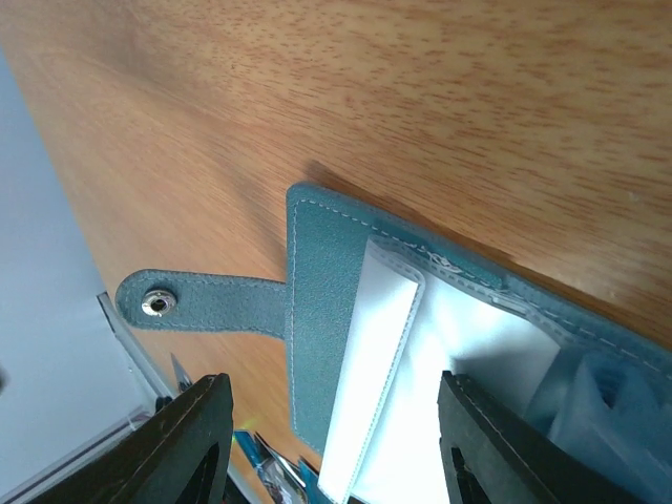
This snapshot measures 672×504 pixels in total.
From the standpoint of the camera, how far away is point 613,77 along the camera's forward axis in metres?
0.05

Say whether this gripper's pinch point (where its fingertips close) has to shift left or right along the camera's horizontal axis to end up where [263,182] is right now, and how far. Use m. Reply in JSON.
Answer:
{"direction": "left", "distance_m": 0.022}

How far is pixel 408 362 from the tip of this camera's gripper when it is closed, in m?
0.02

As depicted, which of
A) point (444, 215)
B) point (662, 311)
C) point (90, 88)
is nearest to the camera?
point (662, 311)

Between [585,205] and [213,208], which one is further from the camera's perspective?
[213,208]

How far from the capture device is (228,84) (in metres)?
0.12

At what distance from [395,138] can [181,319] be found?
0.261 ft

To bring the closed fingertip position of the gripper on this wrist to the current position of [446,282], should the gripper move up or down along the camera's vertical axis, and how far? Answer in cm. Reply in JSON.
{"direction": "up", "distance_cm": 2.7}

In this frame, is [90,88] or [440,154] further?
[90,88]

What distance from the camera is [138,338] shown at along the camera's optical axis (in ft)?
1.65

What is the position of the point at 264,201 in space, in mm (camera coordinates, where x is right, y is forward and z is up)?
(-22, 131, 15)

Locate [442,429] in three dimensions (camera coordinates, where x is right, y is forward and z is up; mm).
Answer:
(26, 96, -42)

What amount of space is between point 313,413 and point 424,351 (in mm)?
63

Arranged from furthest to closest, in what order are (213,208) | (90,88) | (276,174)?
(90,88) → (213,208) → (276,174)

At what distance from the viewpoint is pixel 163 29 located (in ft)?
0.43

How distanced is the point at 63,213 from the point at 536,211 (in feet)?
1.94

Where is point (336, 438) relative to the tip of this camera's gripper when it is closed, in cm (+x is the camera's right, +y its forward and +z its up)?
(0.0, 2.7, -2.3)

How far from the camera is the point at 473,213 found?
0.08 metres

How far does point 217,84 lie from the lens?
12.1 cm

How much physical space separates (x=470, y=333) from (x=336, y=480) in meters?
0.08

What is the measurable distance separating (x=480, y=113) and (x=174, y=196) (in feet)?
0.52

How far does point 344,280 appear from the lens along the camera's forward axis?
0.10 metres

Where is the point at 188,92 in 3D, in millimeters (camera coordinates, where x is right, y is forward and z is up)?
(-48, 137, 52)

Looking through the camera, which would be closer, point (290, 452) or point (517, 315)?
point (517, 315)

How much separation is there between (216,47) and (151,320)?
0.08 m

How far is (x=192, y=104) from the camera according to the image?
5.47 inches

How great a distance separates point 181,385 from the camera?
0.41 meters
